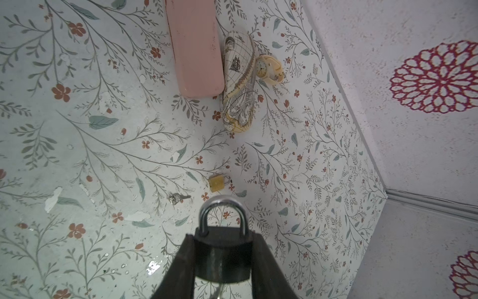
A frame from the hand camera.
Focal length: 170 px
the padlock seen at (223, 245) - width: 2.9 centimeters.
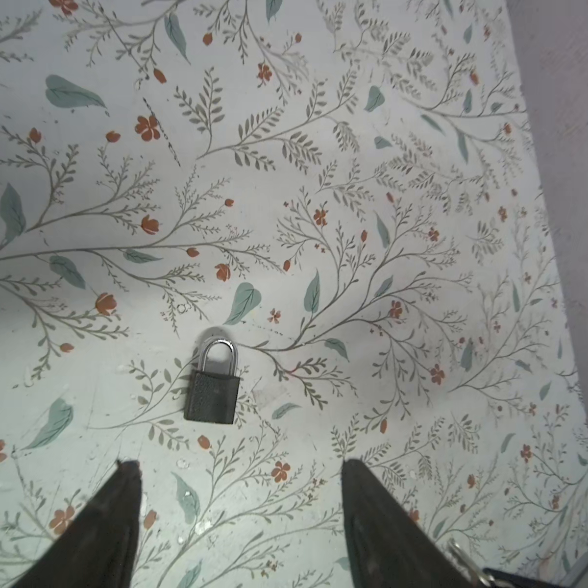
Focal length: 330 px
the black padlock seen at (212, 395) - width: 3.0 centimeters.
